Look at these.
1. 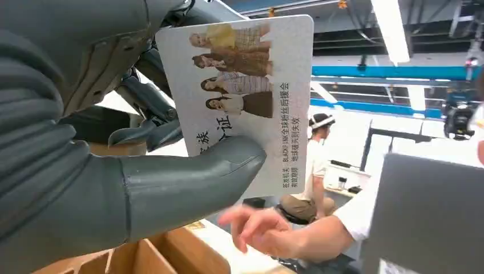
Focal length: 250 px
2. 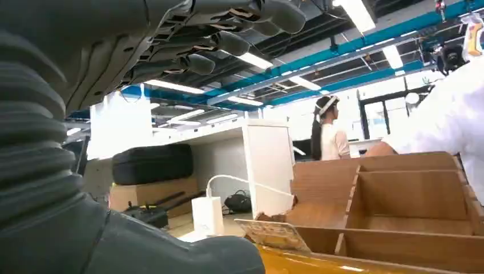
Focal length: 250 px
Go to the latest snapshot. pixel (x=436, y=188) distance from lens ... 25.9 cm
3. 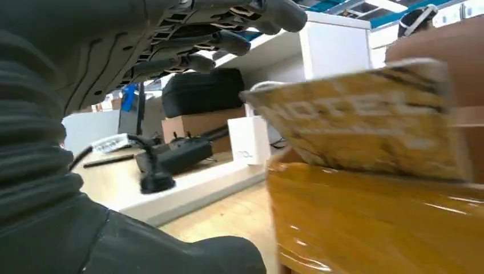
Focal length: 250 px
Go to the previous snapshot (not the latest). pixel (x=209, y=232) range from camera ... 44.6 cm
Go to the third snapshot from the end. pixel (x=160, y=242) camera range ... 28.0 cm
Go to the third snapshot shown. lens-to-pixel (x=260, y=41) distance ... 53.5 cm
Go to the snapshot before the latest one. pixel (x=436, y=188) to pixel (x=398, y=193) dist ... 3.6 cm
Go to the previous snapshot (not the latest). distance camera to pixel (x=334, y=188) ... 32.6 cm
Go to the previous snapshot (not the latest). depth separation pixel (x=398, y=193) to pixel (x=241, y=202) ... 53.2 cm
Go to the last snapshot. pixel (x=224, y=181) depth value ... 31.1 cm
